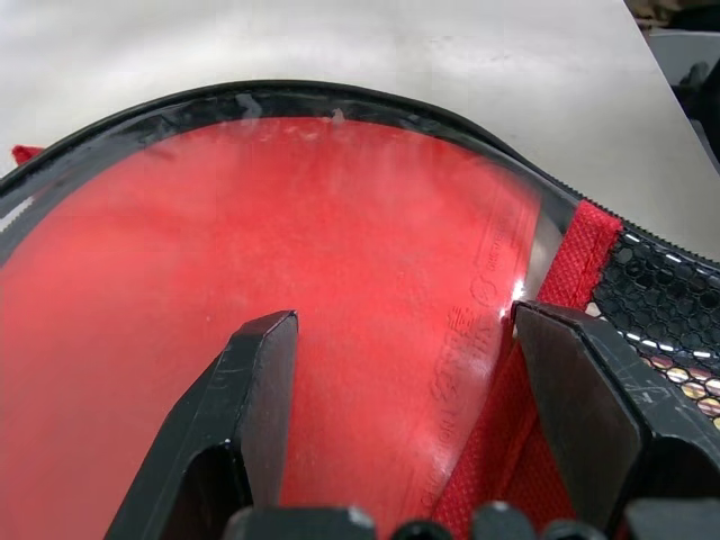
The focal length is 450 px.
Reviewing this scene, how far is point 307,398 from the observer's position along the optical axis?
0.348 ft

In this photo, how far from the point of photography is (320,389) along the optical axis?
0.351 feet

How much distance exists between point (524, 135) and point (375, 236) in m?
0.086

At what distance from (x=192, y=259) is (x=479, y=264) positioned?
0.084 meters

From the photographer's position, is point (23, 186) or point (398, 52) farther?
point (398, 52)

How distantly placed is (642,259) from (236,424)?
0.328ft

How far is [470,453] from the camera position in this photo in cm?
9.8

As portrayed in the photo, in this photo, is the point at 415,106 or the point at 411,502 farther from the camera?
the point at 415,106

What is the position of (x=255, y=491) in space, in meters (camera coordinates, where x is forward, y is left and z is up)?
(0.065, 0.015, -0.032)

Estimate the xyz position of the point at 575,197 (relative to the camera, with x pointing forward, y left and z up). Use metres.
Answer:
(0.127, -0.062, 0.022)

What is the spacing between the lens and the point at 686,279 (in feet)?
0.337

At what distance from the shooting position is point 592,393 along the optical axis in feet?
0.232

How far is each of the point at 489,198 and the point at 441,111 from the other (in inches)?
1.56

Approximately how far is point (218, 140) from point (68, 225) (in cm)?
5.7

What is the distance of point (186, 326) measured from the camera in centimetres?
12.0

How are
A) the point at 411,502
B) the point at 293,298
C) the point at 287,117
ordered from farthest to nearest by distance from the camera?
the point at 287,117
the point at 293,298
the point at 411,502

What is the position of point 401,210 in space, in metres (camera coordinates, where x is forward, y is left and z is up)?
(0.140, -0.013, 0.019)

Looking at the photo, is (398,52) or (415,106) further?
(398,52)

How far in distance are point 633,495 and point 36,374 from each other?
13.2cm

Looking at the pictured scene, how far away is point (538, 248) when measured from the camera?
0.127 meters

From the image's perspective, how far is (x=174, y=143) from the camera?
0.525 feet

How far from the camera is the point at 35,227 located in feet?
0.459

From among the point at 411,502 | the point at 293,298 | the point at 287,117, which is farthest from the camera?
the point at 287,117
